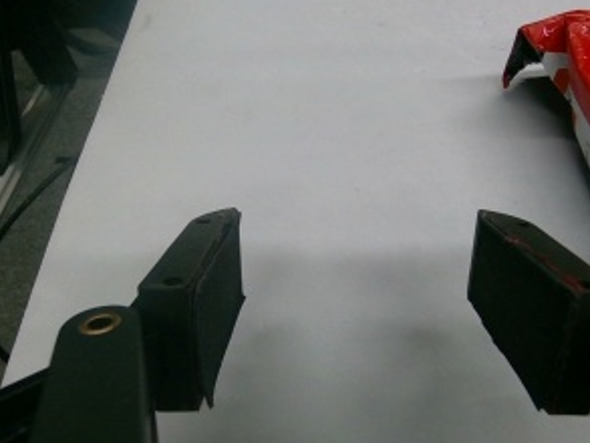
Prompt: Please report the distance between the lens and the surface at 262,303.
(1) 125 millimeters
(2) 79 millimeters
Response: 1

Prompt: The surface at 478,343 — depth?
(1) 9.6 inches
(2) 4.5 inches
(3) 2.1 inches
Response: 2

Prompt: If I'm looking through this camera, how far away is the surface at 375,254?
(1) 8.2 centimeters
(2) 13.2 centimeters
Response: 2

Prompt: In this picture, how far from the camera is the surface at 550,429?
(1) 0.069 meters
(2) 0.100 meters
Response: 2

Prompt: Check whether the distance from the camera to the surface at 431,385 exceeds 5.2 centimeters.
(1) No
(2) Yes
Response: 2

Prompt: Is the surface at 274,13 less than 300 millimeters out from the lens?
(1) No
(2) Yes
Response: 2

